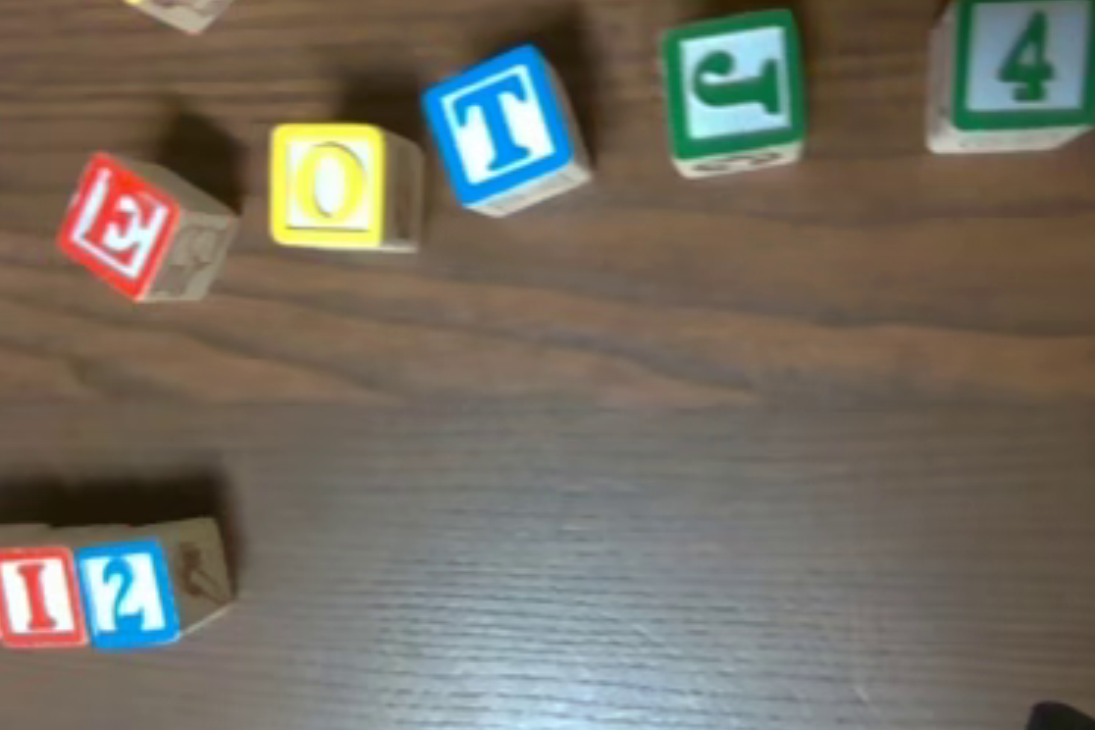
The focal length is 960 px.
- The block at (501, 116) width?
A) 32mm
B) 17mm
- A
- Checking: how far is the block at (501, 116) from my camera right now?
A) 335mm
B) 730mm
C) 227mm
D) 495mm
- C
